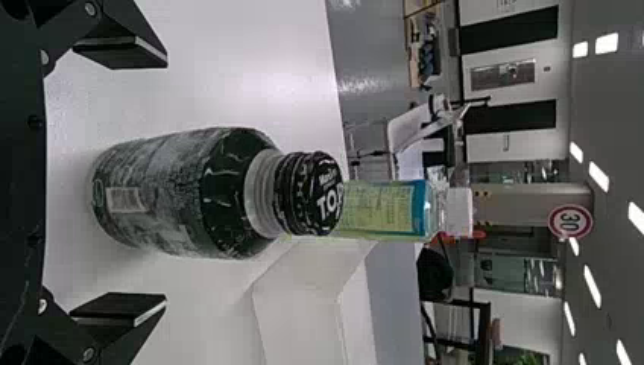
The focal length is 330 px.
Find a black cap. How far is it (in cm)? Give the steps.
Pixel: (309, 189)
Opposite edges: (308, 154), (308, 233)
Apparent span = 233 - 154 = 79 px
True span ≈ 3.4 cm
Distance from the camera = focal length × true span / apparent span = 330 × 3.4 / 79 = 14.2 cm
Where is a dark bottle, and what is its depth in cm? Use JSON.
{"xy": [199, 192], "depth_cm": 13.8}
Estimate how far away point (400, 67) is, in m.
4.076
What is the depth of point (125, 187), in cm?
16.0
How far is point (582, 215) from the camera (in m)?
4.011
